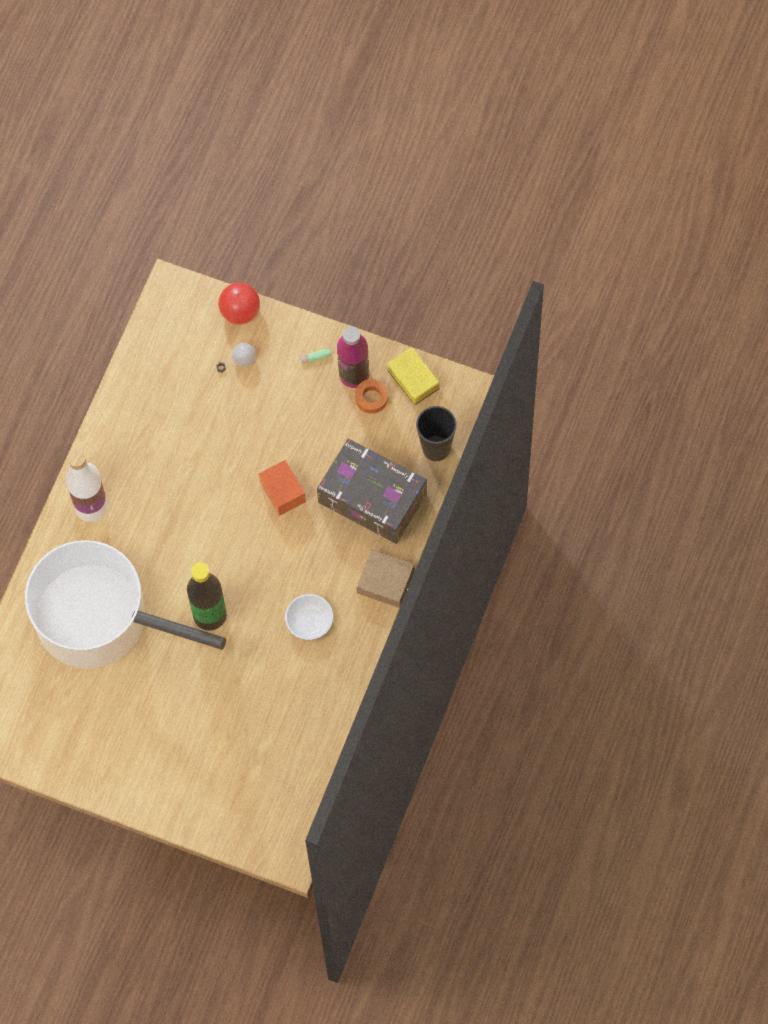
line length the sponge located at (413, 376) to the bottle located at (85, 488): 2.1ft
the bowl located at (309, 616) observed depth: 17.2ft
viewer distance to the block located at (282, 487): 17.3ft
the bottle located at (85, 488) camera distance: 17.0ft
